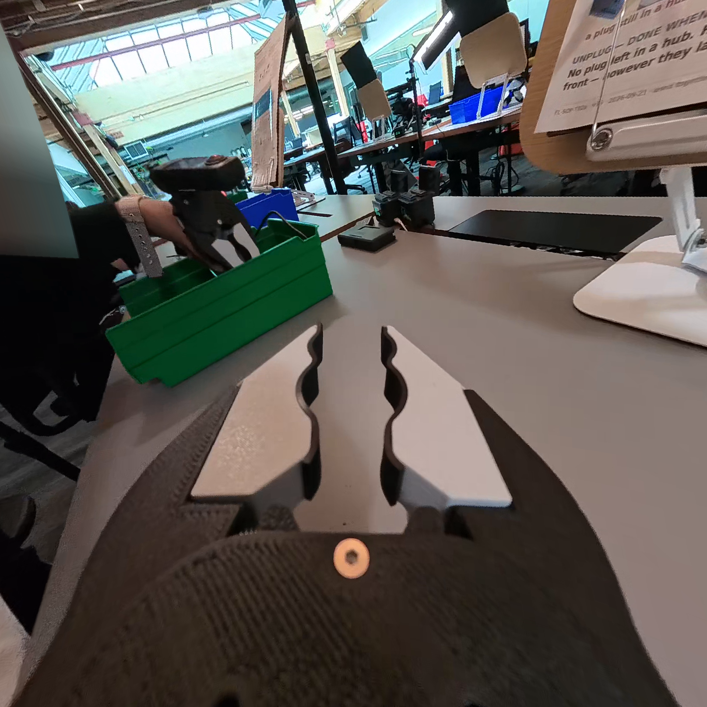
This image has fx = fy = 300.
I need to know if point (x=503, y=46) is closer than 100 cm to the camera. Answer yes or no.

no

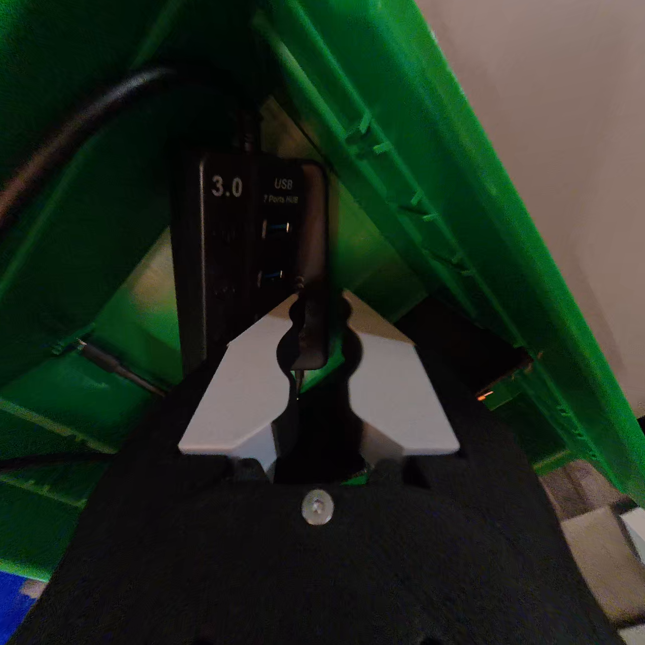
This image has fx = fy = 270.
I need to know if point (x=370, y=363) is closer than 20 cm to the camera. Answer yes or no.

yes

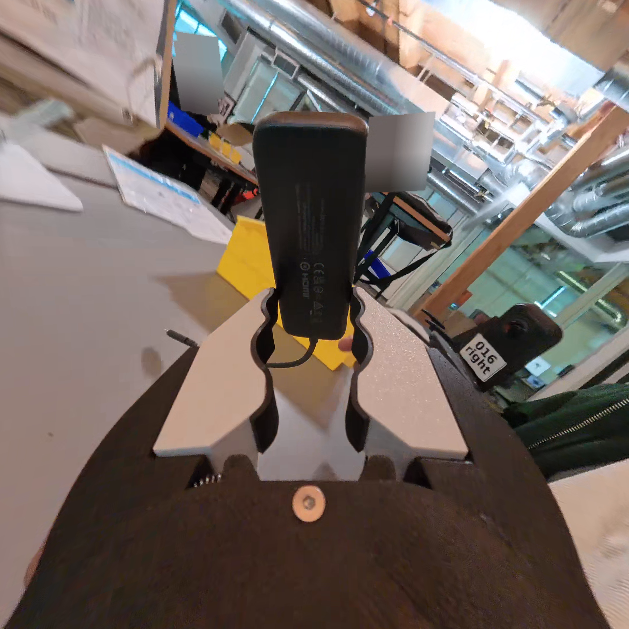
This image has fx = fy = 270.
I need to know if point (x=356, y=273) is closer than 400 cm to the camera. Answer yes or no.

yes

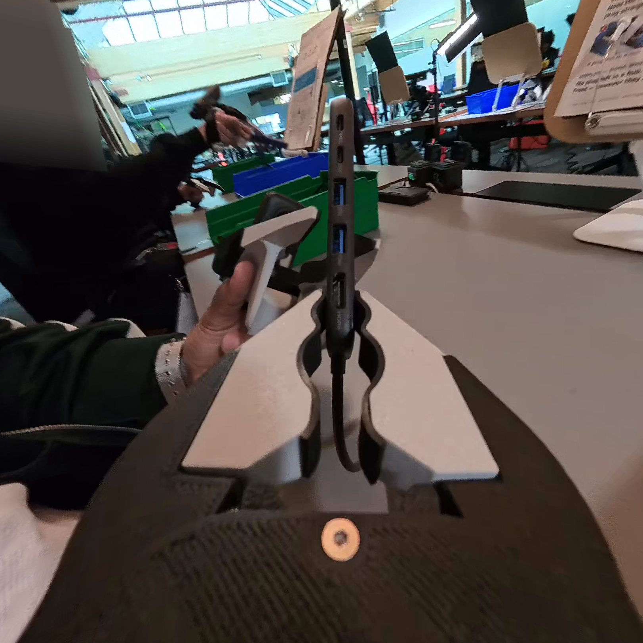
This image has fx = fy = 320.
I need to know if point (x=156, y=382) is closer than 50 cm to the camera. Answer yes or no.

yes

